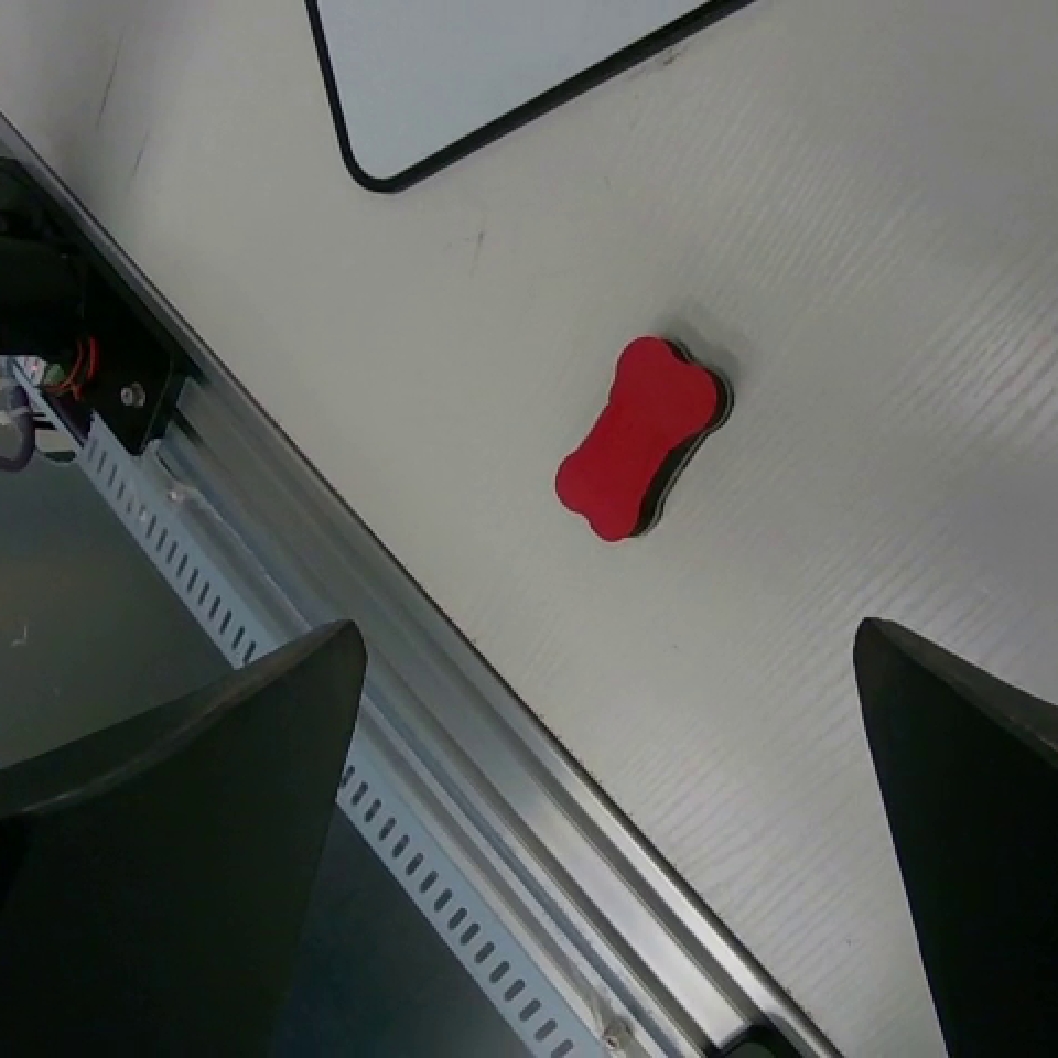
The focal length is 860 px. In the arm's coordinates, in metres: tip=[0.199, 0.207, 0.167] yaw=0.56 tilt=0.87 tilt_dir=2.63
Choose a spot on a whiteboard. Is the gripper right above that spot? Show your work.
Whiteboard: pixel (430, 78)
Spot straight below the gripper: (844, 534)
Error right in the image ≈ -0.172 m
Error up in the image ≈ 0.174 m
Image right, in the arm's axes = (cos(yaw), sin(yaw)) = (cos(0.56), sin(0.56)) = (0.847, 0.531)
Image up, in the arm's axes = (-sin(yaw), cos(yaw)) = (-0.531, 0.847)
Move = error right × image right + error up × image up = -0.172 × (0.847, 0.531) + 0.174 × (-0.531, 0.847) = (-0.238, 0.056) m
New position = tip + move = (0.199, 0.207) + (-0.238, 0.056) = (-0.039, 0.263) m
Distance to move = √((-0.238)² + 0.056²) = 0.244 m
Lined up (within 0.02 m)? 0.244 ≥ 0.02, so no
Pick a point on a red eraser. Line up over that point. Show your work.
Red eraser: pixel (666, 402)
Spot straight below the gripper: (844, 534)
Error right in the image ≈ -0.059 m
Error up in the image ≈ 0.044 m
Image right, in the arm's axes = (cos(yaw), sin(yaw)) = (cos(0.56), sin(0.56)) = (0.847, 0.531)
Image up, in the arm's axes = (-sin(yaw), cos(yaw)) = (-0.531, 0.847)
Move = error right × image right + error up × image up = -0.059 × (0.847, 0.531) + 0.044 × (-0.531, 0.847) = (-0.073, 0.006) m
New position = tip + move = (0.199, 0.207) + (-0.073, 0.006) = (0.126, 0.213) m
Distance to move = √((-0.073)² + 0.006²) = 0.073 m
Lined up before moving (within 0.02 m)? 0.073 ≥ 0.02, so no
